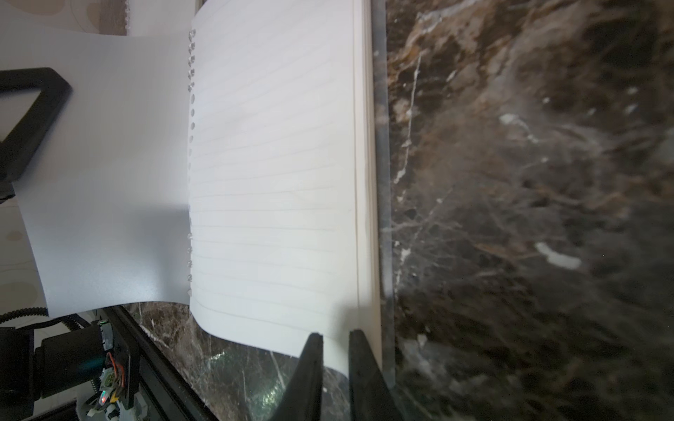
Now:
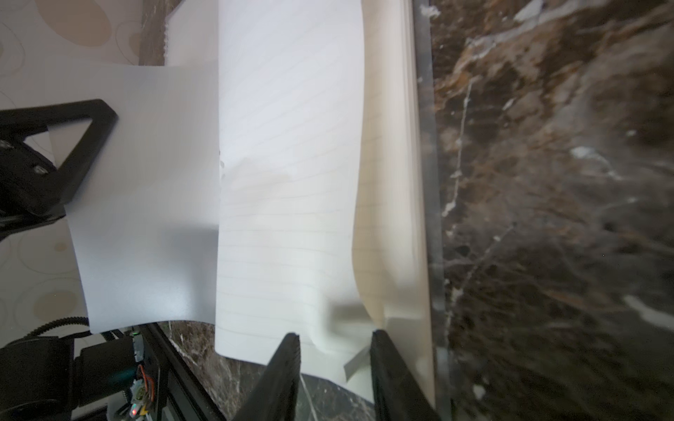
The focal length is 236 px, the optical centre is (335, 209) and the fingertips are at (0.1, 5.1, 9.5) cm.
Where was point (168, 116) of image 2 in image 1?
[129, 89]
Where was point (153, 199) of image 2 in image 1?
[115, 177]
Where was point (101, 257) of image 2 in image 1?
[58, 238]
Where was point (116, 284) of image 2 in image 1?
[76, 267]
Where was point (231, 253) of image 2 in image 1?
[206, 234]
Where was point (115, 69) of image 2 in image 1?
[66, 35]
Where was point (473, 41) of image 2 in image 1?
[422, 16]
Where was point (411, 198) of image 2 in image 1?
[366, 167]
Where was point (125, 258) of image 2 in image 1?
[85, 239]
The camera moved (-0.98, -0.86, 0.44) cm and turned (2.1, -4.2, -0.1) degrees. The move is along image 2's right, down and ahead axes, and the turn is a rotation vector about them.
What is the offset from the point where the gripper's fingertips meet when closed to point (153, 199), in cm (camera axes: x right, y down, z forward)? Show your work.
Same point in image 1: (115, 177)
Lens distortion: small, but non-square pixels can throw off triangulation
Depth by eye ≈ 19.7 cm
Right of the camera = (x - centre x) · depth / focal length = (153 - 335) · 19.7 / 236 = -15.2 cm
Down from the camera = (y - centre y) · depth / focal length = (199 - 209) · 19.7 / 236 = -0.8 cm
Offset = (right, down, depth) - fingertips = (-15.2, -0.8, 19.7) - (0.1, 5.1, 9.5) = (-15.3, -5.9, 10.2) cm
If I closed now, would that point be between the fingertips? no
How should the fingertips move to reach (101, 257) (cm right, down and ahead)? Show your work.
Same point in image 1: (58, 238)
Lens distortion: small, but non-square pixels can throw off triangulation
Depth by eye ≈ 18.4 cm
Right of the camera ≈ -18.3 cm
Down from the camera ≈ 3.5 cm
Offset = (right, down, depth) - fingertips = (-18.3, 3.5, 18.4) - (0.1, 5.1, 9.5) = (-18.4, -1.6, 8.9) cm
If I closed now, would that point be between the fingertips? no
